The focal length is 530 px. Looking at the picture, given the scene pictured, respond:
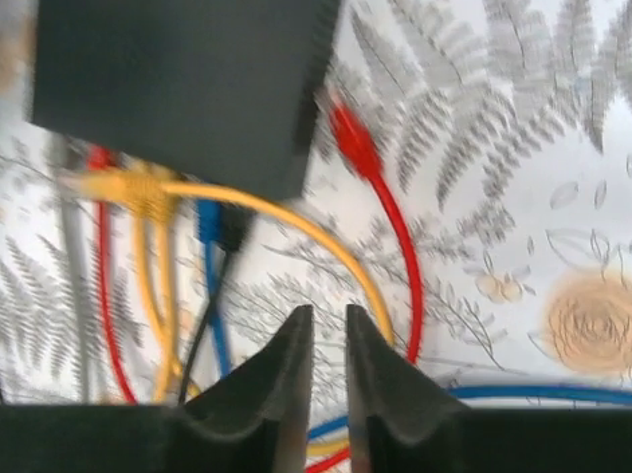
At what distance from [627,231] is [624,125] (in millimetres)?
41

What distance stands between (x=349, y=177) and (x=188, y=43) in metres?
0.094

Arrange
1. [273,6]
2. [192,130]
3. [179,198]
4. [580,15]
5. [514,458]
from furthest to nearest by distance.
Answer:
1. [179,198]
2. [192,130]
3. [273,6]
4. [580,15]
5. [514,458]

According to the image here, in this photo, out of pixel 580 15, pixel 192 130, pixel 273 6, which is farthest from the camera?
pixel 192 130

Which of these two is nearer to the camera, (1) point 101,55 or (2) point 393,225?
(2) point 393,225

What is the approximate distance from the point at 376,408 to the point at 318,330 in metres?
0.191

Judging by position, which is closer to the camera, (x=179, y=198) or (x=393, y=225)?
(x=393, y=225)

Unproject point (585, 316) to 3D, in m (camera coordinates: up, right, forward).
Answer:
(-0.034, 0.113, 0.215)

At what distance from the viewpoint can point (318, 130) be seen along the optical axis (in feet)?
0.814

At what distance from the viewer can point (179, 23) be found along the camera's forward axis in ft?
0.787

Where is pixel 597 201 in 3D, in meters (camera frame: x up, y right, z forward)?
(0.014, 0.112, 0.206)

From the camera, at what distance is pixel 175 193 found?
270 millimetres

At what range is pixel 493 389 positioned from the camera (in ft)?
0.771

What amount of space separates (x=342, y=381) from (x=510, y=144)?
0.461 feet

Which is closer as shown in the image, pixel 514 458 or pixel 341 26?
pixel 514 458

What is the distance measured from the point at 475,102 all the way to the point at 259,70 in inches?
3.62

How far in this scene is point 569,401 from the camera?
8.75 inches

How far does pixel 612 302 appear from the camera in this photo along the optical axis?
0.688 feet

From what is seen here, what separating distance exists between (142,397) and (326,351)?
13.4 centimetres

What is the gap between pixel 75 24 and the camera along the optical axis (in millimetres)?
264

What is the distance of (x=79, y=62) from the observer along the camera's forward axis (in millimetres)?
267

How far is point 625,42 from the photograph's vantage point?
193mm

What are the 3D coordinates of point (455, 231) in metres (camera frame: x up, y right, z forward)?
(0.002, 0.062, 0.231)
